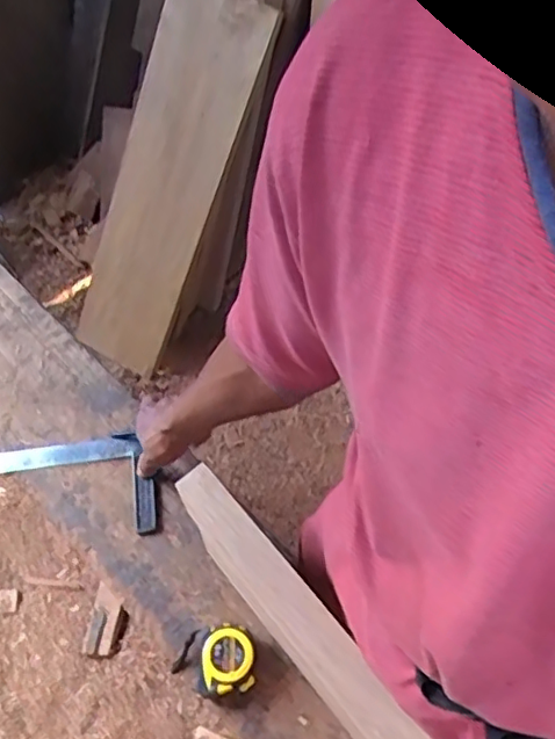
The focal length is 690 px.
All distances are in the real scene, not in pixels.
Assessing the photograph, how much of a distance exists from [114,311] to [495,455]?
1.148 metres

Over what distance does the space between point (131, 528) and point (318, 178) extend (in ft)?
2.013

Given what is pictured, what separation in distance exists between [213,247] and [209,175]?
29.3 cm

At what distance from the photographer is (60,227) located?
1554 mm

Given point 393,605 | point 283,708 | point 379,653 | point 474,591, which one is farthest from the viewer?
point 283,708

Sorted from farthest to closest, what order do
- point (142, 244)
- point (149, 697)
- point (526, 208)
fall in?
1. point (142, 244)
2. point (149, 697)
3. point (526, 208)

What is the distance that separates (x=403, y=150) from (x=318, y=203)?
48mm

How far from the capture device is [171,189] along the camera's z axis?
118.4 cm

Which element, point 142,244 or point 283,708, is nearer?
point 283,708

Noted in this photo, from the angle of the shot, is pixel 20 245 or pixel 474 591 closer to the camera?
pixel 474 591

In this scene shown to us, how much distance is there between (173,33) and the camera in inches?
41.96

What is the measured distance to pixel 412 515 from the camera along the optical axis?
14.43 inches

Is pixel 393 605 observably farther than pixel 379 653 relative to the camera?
No

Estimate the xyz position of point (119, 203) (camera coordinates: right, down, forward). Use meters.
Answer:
(-0.280, -0.293, 1.213)

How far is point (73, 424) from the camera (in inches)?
34.03

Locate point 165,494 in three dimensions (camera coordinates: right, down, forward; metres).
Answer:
(-0.136, 0.152, 0.821)

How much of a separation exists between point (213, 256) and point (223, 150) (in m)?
0.351

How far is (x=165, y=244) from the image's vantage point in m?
1.240

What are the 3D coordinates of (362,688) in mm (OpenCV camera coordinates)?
(68, 255, 541)

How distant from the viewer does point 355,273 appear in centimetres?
31.1

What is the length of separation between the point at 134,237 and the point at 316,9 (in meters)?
0.482

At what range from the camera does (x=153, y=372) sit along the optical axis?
1.433 meters

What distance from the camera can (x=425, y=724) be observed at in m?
0.513
